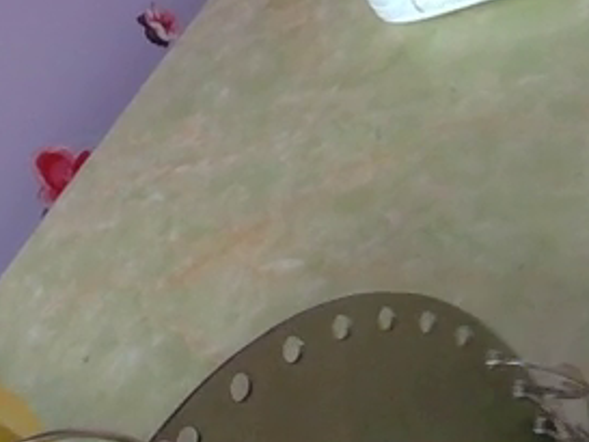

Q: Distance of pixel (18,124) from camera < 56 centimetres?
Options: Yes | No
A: No
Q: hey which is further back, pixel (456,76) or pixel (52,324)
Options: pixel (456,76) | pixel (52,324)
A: pixel (52,324)
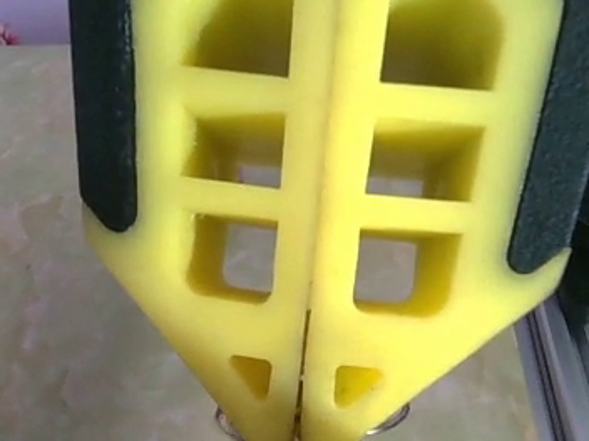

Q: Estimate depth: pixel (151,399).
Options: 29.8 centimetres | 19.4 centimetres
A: 29.8 centimetres
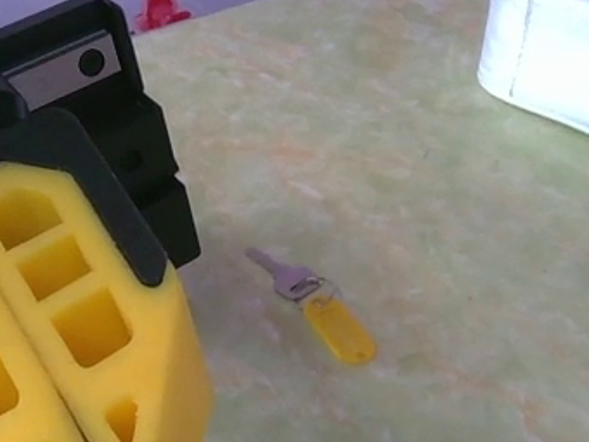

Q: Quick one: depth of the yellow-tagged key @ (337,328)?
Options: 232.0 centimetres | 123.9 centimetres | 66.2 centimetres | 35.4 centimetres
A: 35.4 centimetres
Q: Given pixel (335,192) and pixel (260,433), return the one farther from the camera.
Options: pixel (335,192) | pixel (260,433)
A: pixel (335,192)
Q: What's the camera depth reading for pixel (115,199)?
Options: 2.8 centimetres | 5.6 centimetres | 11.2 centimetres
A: 11.2 centimetres
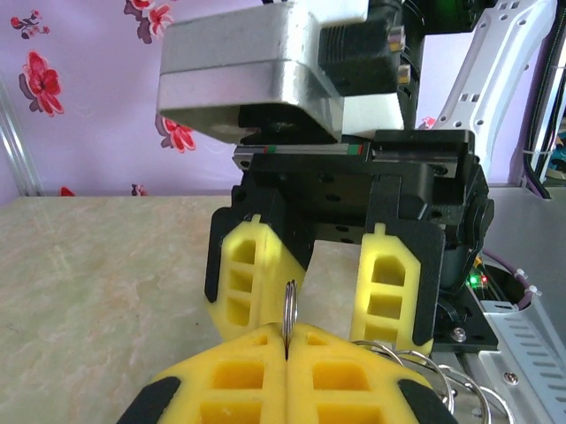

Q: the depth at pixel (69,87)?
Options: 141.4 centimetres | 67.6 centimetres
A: 67.6 centimetres
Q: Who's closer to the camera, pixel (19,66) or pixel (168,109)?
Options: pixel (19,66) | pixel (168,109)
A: pixel (168,109)
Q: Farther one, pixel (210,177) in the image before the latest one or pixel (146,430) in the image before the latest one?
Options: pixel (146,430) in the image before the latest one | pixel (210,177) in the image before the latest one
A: pixel (210,177) in the image before the latest one
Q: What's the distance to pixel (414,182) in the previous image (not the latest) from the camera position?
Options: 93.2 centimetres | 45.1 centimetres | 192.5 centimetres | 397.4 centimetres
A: 45.1 centimetres
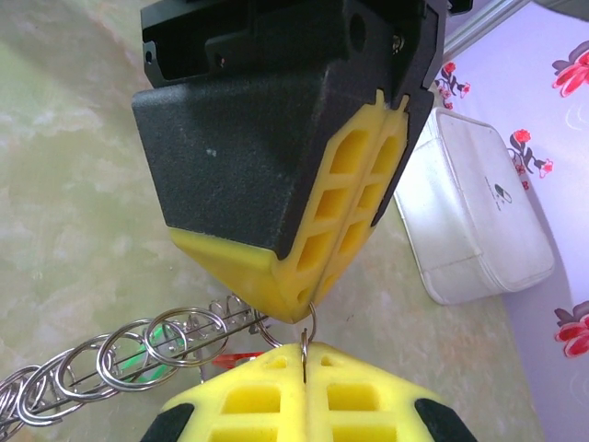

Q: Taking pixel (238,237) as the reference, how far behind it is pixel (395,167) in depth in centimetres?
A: 2.4 centimetres
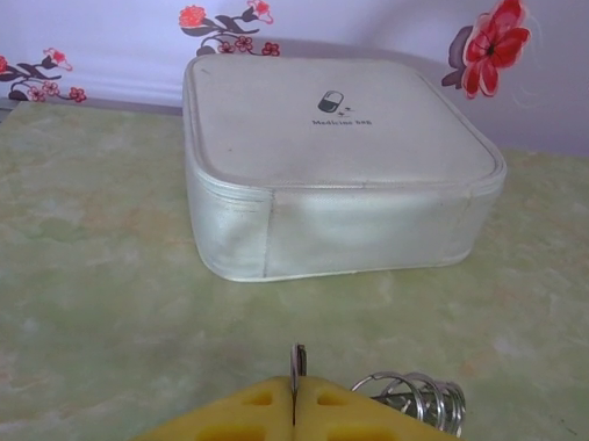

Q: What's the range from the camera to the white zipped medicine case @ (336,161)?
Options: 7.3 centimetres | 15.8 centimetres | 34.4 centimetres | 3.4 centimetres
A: 34.4 centimetres
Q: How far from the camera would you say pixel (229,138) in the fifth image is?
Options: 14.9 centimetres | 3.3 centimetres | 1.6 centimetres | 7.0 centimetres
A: 7.0 centimetres
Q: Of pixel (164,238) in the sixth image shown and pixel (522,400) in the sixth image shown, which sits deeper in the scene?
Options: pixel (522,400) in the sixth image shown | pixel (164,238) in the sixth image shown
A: pixel (164,238) in the sixth image shown
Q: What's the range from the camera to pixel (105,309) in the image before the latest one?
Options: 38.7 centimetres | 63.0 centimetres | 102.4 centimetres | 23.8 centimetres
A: 23.8 centimetres
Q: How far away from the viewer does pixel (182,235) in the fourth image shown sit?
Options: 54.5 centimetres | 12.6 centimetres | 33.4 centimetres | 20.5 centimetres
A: 54.5 centimetres
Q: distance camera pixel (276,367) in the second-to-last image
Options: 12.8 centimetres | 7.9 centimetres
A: 7.9 centimetres
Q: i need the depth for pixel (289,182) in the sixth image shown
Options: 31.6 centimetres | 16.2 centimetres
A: 31.6 centimetres
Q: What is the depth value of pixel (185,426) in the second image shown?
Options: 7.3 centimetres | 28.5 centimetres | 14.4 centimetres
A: 28.5 centimetres
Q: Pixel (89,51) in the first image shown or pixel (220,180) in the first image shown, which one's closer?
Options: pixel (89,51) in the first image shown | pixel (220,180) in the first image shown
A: pixel (220,180) in the first image shown
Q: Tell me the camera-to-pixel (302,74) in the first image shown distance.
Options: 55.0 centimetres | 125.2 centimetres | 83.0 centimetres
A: 55.0 centimetres
